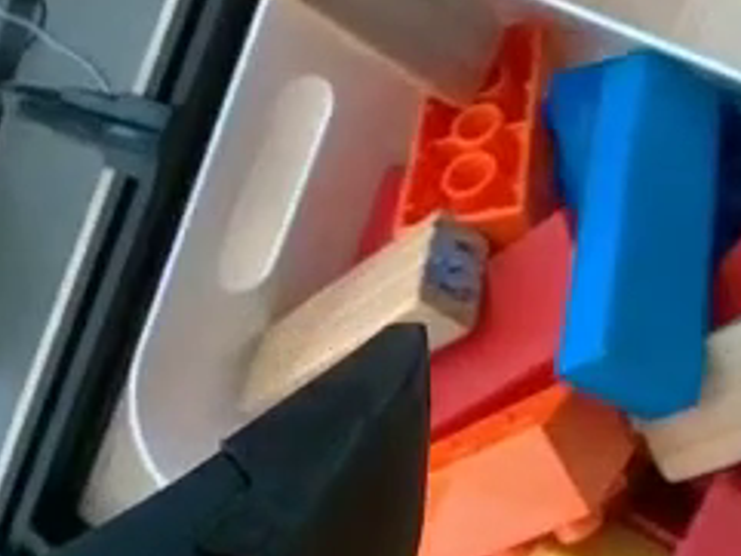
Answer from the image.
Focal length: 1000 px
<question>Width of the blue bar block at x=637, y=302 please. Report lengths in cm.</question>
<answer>2.7 cm</answer>
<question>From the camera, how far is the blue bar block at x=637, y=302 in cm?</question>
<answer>18.5 cm</answer>
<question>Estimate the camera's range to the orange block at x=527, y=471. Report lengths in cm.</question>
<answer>18.4 cm</answer>
